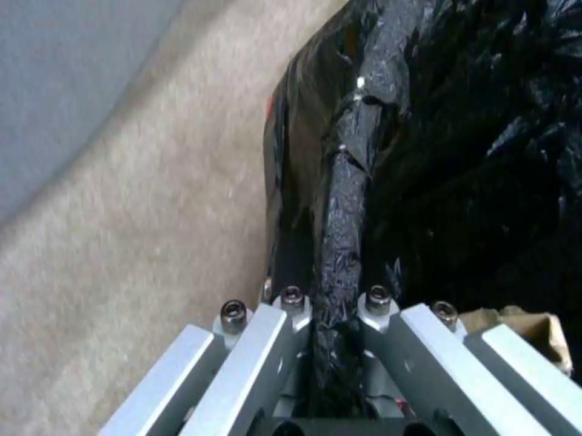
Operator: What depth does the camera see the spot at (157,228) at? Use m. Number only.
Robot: 0.351
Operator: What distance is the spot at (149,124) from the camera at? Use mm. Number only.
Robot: 385
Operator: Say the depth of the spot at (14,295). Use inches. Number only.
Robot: 11.6
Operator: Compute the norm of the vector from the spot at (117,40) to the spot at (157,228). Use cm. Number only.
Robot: 16.6
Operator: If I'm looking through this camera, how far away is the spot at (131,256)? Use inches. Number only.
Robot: 13.2
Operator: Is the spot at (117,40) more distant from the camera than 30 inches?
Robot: no
